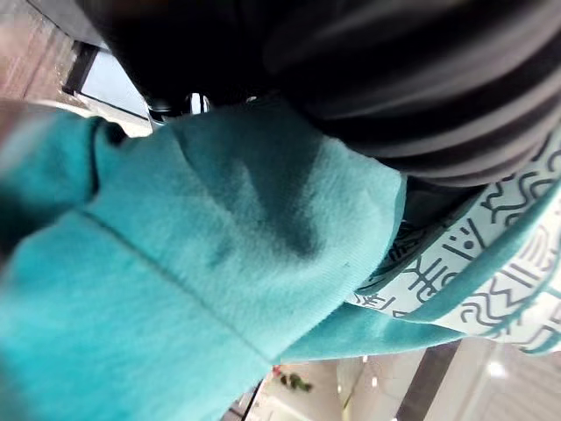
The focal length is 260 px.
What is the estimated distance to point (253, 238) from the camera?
0.212ft

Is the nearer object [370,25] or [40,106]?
[370,25]

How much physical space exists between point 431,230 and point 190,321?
76mm

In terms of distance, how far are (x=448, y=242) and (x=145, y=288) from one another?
3.37 inches

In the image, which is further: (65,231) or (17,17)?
(17,17)

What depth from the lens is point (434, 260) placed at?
0.283ft

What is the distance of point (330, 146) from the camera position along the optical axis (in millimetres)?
63

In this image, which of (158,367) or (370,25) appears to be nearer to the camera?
(370,25)

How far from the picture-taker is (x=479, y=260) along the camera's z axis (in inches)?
3.21

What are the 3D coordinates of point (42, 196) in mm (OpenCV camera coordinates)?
(-58, -6, 62)

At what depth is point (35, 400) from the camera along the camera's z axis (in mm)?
59

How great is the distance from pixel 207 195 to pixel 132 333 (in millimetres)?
36

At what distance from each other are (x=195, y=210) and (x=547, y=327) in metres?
0.123

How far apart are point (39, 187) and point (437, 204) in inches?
4.21

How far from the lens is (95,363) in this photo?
0.061 meters

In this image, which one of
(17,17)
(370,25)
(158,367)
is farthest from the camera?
(17,17)

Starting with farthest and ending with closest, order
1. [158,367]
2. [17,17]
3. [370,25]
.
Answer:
[17,17]
[158,367]
[370,25]

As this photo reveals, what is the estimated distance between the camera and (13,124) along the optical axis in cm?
6.3

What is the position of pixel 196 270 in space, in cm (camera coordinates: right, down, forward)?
(-2.1, 1.2, 6.1)

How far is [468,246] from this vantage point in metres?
0.081

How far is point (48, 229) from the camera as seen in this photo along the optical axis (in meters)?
0.058

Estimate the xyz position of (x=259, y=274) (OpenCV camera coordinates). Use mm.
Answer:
(-7, 13, 65)

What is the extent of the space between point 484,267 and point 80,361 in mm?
110
